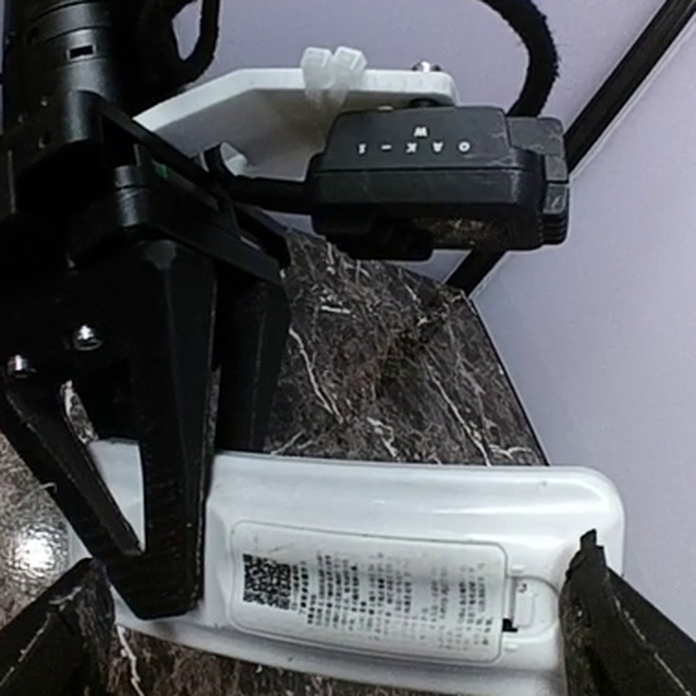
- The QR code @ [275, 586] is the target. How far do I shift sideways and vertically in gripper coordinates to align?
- Left: 1 cm; down: 2 cm.
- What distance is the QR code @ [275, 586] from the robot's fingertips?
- 3 cm.
